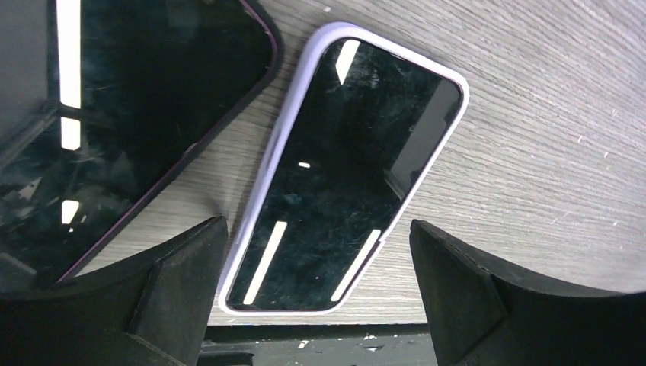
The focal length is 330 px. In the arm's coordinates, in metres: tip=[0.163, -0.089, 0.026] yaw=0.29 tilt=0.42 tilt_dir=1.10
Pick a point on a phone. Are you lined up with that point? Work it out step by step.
Phone: pixel (375, 106)
Going straight down, the gripper lands at: (311, 214)
Offset right in the image ≈ 0.026 m
Offset up in the image ≈ 0.052 m
Image right, in the arm's axes = (cos(yaw), sin(yaw)) = (cos(0.29), sin(0.29)) = (0.958, 0.286)
Image up, in the arm's axes = (-sin(yaw), cos(yaw)) = (-0.286, 0.958)
Move = offset right · image right + offset up · image up = 0.026 · (0.958, 0.286) + 0.052 · (-0.286, 0.958) = (0.010, 0.057) m
New position = tip + move = (0.163, -0.089) + (0.010, 0.057) = (0.173, -0.032) m
Length of the move = √(0.010² + 0.057²) = 0.058 m
Lined up (within 0.02 m)? 0.058 ≥ 0.02, so no
